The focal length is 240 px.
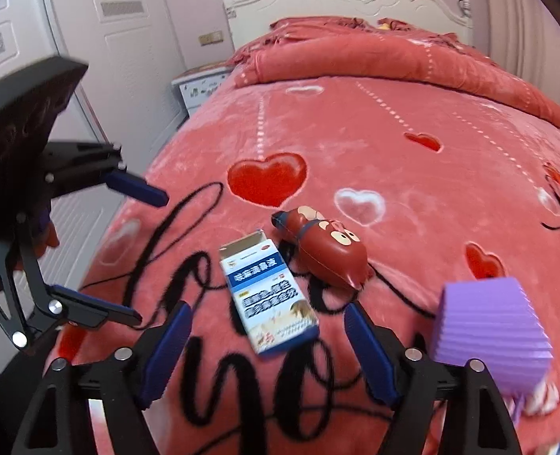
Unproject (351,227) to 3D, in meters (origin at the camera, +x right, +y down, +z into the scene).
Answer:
(0.058, -0.001, 0.193)

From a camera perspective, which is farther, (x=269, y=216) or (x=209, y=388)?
(x=269, y=216)

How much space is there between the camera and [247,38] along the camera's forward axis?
4.284ft

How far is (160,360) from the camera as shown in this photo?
0.07m

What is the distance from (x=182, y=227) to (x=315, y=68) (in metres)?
0.54

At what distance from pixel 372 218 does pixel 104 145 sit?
237 millimetres

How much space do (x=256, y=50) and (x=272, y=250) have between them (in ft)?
3.21

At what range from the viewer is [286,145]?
295mm

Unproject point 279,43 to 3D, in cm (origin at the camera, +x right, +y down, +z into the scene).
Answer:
(1.1, -67.2, 70.4)

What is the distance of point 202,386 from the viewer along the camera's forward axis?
11.9cm

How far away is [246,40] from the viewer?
131.1 cm

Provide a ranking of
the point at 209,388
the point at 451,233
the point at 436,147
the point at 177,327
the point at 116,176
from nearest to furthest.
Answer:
the point at 177,327 → the point at 209,388 → the point at 116,176 → the point at 451,233 → the point at 436,147

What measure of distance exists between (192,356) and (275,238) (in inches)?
4.25

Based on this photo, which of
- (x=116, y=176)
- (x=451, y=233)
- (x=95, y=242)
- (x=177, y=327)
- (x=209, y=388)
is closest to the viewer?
(x=177, y=327)

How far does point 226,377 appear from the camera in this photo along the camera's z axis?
12.3 centimetres

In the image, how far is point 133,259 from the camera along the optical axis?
193 millimetres

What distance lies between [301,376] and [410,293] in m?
0.09

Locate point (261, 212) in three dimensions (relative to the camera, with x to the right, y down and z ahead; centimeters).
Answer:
(-1.6, -1.3, 21.4)

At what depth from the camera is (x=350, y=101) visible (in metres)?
0.40

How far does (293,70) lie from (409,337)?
2.005ft

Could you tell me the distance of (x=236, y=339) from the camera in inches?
5.52

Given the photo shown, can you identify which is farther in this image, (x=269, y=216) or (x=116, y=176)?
(x=269, y=216)

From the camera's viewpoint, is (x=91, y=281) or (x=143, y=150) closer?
(x=91, y=281)
